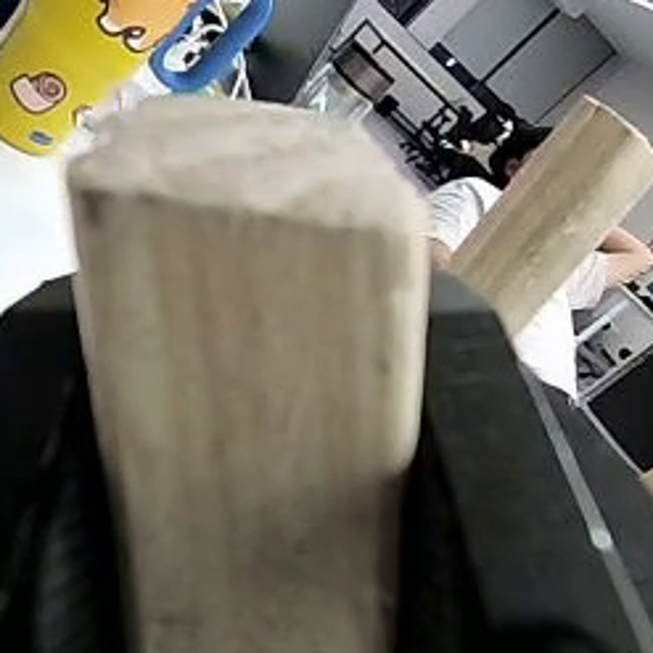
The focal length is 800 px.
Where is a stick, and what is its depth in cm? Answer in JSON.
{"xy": [252, 236], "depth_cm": 5.6}
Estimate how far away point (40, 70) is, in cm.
48.7
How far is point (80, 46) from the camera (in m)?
0.480
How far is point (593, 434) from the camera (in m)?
0.061
